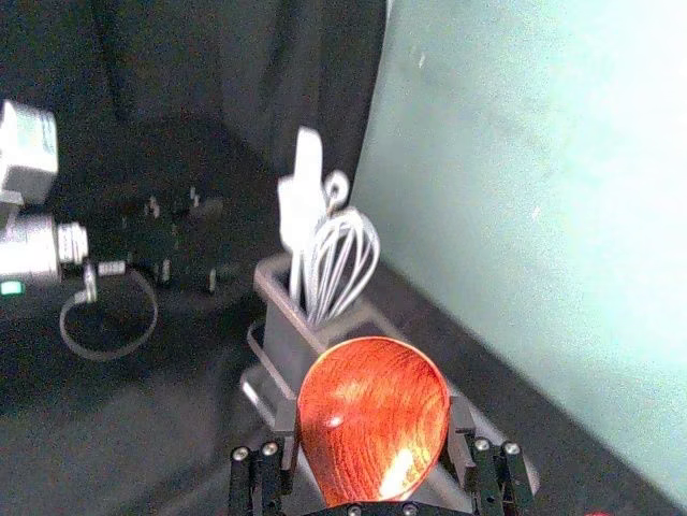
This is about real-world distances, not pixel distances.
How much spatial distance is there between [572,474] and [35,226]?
22.14 inches

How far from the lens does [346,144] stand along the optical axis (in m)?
0.937

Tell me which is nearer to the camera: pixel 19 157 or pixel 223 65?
pixel 19 157

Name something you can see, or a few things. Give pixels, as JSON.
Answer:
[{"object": "whisk", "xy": [341, 263]}]

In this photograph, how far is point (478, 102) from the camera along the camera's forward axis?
746 mm

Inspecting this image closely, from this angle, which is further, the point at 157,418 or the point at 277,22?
the point at 277,22

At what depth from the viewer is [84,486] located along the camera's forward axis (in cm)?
33.7

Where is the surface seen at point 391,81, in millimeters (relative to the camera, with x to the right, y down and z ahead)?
(99, -363, 862)

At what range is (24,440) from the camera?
0.353m

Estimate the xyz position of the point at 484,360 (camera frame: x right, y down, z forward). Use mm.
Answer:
(178, 127, 529)

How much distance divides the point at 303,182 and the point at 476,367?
13.93 inches

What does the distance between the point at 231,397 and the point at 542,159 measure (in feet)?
1.996

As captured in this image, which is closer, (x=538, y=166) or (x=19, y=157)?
(x=19, y=157)

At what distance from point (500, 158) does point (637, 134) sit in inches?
8.22

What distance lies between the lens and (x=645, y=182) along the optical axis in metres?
0.610

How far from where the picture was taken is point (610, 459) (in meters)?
0.461

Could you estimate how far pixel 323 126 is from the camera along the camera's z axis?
0.925 m

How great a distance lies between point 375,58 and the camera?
0.827m
